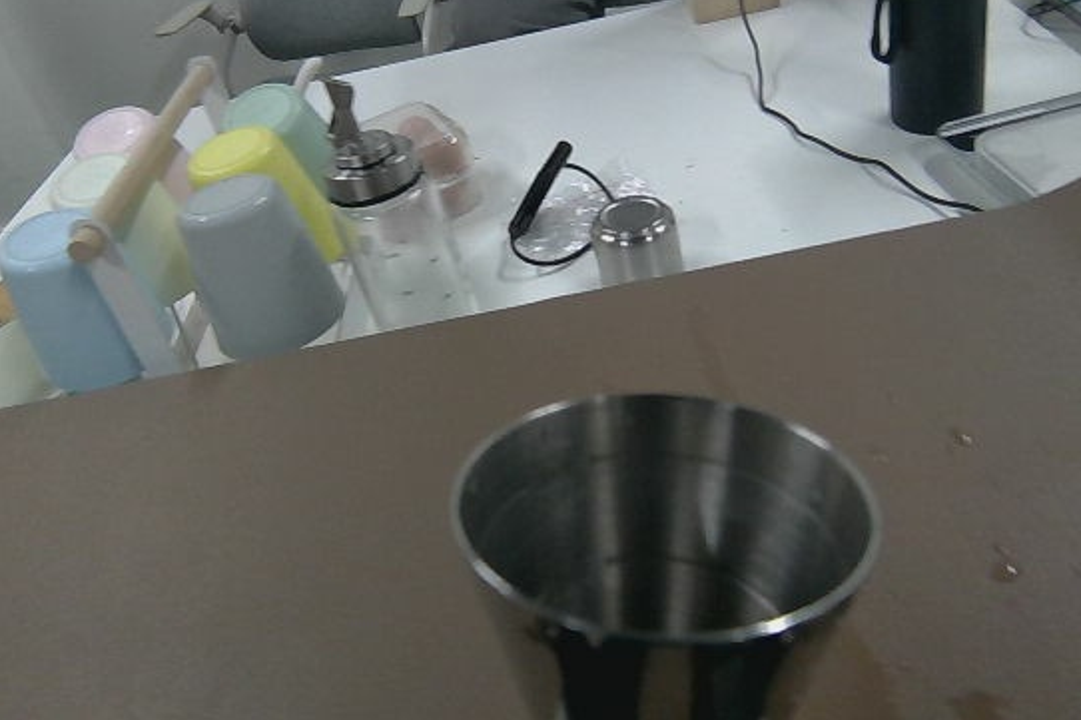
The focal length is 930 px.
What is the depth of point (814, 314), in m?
0.406
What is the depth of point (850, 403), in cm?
35.9
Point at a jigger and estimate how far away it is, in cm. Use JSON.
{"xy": [671, 549], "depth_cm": 21.9}
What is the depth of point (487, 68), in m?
1.010
